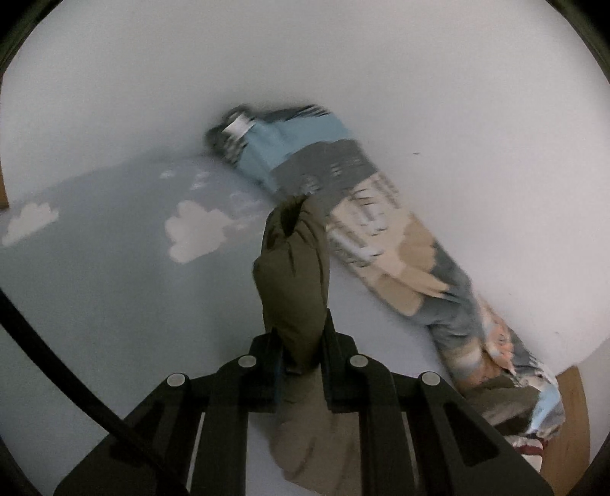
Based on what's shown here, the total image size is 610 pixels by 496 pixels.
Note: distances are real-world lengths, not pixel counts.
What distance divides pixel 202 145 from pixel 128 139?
0.17m

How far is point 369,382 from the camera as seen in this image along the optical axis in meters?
0.07

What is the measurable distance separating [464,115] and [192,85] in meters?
0.90

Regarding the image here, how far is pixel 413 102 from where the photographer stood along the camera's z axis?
0.69 m

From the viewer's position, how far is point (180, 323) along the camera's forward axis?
22.2 centimetres

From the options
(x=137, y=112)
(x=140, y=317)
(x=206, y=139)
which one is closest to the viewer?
(x=140, y=317)

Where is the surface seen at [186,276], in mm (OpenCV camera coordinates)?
(-142, 26, 260)

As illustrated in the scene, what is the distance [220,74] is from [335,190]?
1.238 feet

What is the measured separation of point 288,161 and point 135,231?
32.4 centimetres

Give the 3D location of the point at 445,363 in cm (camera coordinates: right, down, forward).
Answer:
(36.6, 27.8, 47.8)

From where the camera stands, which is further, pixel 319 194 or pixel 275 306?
pixel 319 194

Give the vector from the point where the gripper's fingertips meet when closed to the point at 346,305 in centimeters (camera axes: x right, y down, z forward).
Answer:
(7.5, 5.2, 26.3)

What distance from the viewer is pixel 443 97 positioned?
62.3 centimetres

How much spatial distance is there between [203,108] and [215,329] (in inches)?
19.22

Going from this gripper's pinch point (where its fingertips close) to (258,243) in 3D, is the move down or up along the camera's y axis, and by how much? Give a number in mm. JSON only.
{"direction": "up", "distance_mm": 53}

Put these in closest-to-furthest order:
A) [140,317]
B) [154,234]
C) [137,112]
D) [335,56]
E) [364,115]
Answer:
[140,317], [154,234], [137,112], [335,56], [364,115]

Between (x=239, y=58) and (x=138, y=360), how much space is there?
0.58m

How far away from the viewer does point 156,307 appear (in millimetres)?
215

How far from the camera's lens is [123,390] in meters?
0.14

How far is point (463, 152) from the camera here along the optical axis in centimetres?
67.4

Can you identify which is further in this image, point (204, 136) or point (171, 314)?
point (204, 136)

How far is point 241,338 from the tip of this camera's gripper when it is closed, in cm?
15.6

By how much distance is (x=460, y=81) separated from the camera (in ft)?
1.82

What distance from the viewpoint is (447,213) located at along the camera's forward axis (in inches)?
31.27

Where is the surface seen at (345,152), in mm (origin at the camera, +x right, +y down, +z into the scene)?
(107, -254, 539)

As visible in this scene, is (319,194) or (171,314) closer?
(171,314)

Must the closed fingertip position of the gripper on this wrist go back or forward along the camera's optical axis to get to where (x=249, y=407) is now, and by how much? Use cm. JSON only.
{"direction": "back", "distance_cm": 6.5}
